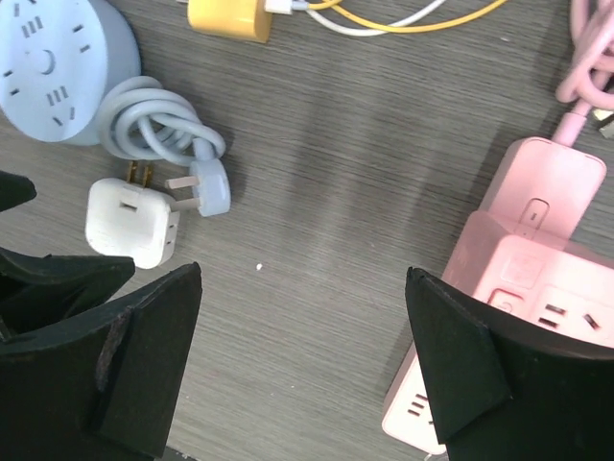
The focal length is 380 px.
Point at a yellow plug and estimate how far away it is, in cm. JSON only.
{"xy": [242, 19], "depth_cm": 20.9}
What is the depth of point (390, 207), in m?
0.240
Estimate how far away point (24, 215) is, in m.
0.305
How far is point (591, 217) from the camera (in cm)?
21.7
